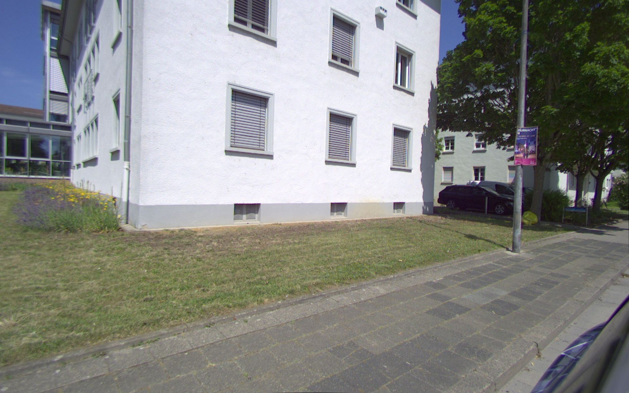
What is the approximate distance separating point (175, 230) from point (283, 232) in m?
2.33

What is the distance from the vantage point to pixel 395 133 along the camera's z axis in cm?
1271

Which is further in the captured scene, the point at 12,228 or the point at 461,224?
the point at 461,224

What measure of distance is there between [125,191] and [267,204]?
11.2 ft

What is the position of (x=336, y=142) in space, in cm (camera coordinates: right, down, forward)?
(87, -158, 1072)

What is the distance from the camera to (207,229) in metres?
7.24

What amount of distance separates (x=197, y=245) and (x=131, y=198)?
2.74 m

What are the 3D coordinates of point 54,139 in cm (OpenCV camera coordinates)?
(-1773, -358, 2255)

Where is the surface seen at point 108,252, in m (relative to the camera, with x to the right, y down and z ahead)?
(-3.25, 0.93, 5.25)

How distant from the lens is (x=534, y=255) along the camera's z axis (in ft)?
23.6

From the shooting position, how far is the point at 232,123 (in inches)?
326

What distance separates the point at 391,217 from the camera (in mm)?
11709

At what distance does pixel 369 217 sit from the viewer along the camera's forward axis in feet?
37.7

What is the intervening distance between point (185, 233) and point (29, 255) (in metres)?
2.50

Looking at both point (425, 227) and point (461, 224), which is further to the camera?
point (461, 224)

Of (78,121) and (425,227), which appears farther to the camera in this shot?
(78,121)

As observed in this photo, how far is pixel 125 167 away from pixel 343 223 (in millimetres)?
5732

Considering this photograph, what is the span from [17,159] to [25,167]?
0.61m

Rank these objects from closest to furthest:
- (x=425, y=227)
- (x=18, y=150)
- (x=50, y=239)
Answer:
(x=50, y=239) < (x=425, y=227) < (x=18, y=150)

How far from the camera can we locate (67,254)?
507 cm

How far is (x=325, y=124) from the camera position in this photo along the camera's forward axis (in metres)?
10.1

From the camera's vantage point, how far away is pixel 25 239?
5817mm

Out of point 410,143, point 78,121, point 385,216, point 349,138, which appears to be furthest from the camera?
point 78,121
